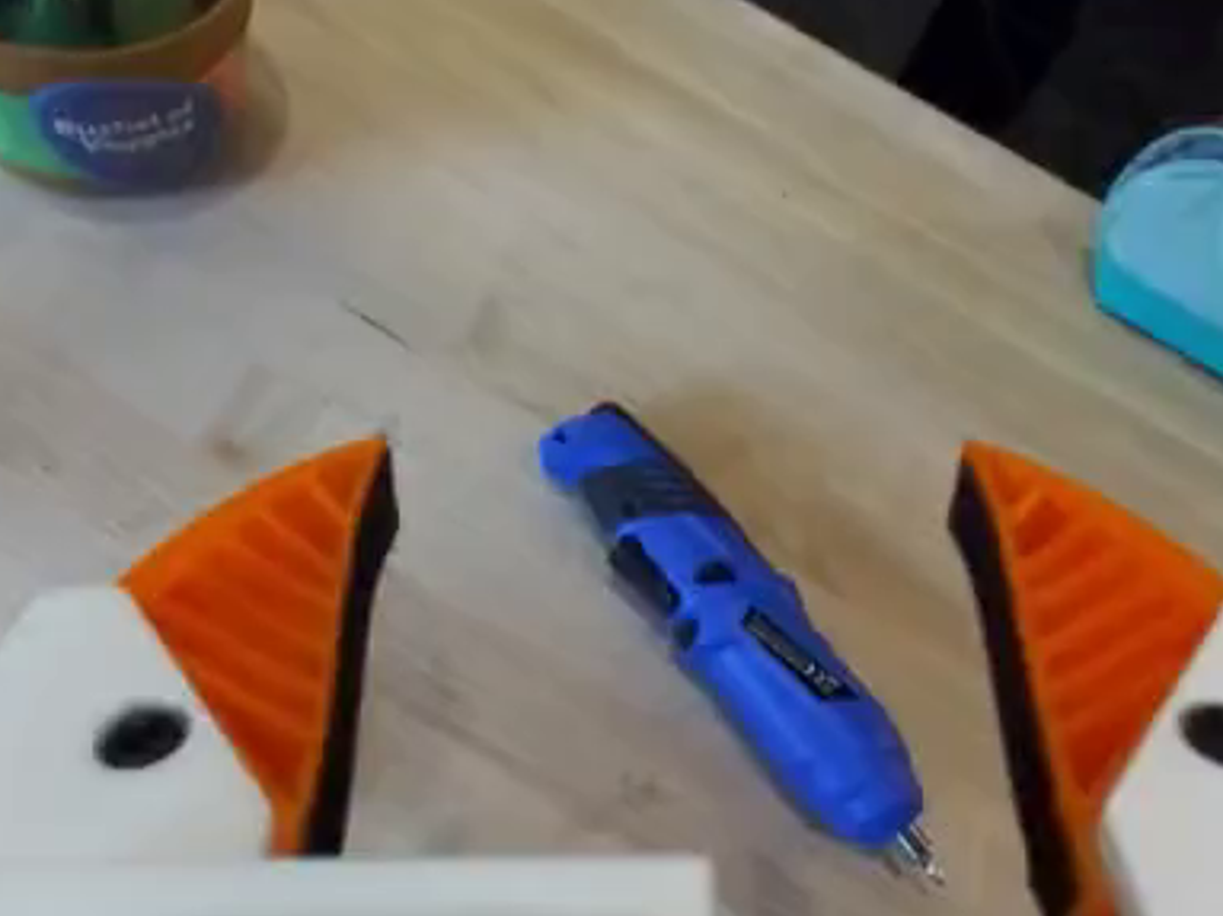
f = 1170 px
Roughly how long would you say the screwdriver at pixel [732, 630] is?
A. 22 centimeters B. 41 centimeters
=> A.
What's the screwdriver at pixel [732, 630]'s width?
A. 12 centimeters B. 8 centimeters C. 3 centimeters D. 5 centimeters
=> D.
